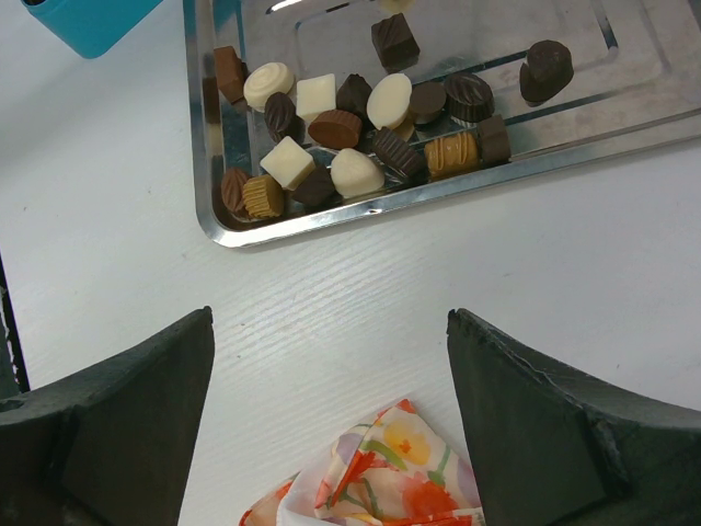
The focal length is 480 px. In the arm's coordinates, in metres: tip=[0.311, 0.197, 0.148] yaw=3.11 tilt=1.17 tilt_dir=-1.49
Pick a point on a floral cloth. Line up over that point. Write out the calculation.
Floral cloth: pixel (399, 482)
Spot straight below the gripper: (392, 354)
Gap right in the image ≈ 0.003 m
Gap up in the image ≈ -0.067 m
Image right, in the arm's axes = (cos(yaw), sin(yaw)) = (cos(3.11), sin(3.11)) = (-1.000, 0.032)
Image up, in the arm's axes = (-sin(yaw), cos(yaw)) = (-0.032, -1.000)
Move = gap right × image right + gap up × image up = 0.003 × (-1.000, 0.032) + (-0.067) × (-0.032, -1.000) = (-0.001, 0.067) m
Target = tip + move = (0.311, 0.197) + (-0.001, 0.067) = (0.310, 0.264) m
Length of the move = √((-0.001)² + 0.067²) = 0.067 m
Lined up to begin with (within 0.02 m)? 0.067 ≥ 0.02, so no
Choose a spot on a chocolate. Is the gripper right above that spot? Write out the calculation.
Chocolate: pixel (470, 93)
Spot straight below the gripper: (392, 354)
Gap right in the image ≈ 0.056 m
Gap up in the image ≈ 0.155 m
Image right, in the arm's axes = (cos(yaw), sin(yaw)) = (cos(3.11), sin(3.11)) = (-1.000, 0.032)
Image up, in the arm's axes = (-sin(yaw), cos(yaw)) = (-0.032, -1.000)
Move = gap right × image right + gap up × image up = 0.056 × (-1.000, 0.032) + 0.155 × (-0.032, -1.000) = (-0.061, -0.153) m
Target = tip + move = (0.311, 0.197) + (-0.061, -0.153) = (0.250, 0.044) m
Length of the move = √((-0.061)² + (-0.153)²) = 0.165 m
Lined up (within 0.02 m)? 0.165 ≥ 0.02, so no
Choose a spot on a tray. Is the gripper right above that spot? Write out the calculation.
Tray: pixel (676, 71)
Spot straight below the gripper: (392, 354)
Gap right in the image ≈ 0.172 m
Gap up in the image ≈ 0.159 m
Image right, in the arm's axes = (cos(yaw), sin(yaw)) = (cos(3.11), sin(3.11)) = (-1.000, 0.032)
Image up, in the arm's axes = (-sin(yaw), cos(yaw)) = (-0.032, -1.000)
Move = gap right × image right + gap up × image up = 0.172 × (-1.000, 0.032) + 0.159 × (-0.032, -1.000) = (-0.177, -0.153) m
Target = tip + move = (0.311, 0.197) + (-0.177, -0.153) = (0.134, 0.044) m
Length of the move = √((-0.177)² + (-0.153)²) = 0.234 m
Lined up (within 0.02 m)? 0.234 ≥ 0.02, so no
